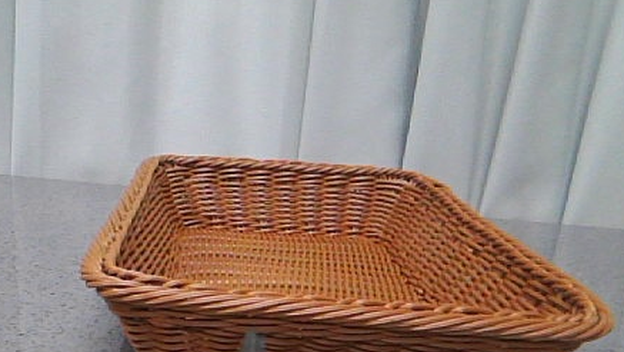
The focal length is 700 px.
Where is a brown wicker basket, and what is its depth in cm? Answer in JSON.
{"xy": [347, 315], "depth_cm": 29.1}
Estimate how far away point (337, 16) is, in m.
0.722
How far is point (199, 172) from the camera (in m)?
0.601
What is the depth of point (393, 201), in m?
0.602
